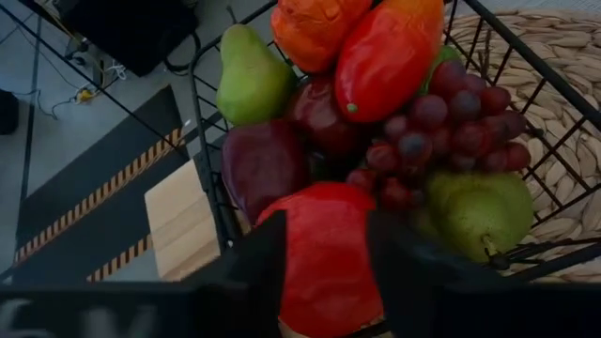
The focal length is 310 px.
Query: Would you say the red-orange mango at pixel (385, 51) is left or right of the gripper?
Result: Hmm, right.
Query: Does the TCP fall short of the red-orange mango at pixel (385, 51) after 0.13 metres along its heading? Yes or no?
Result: no
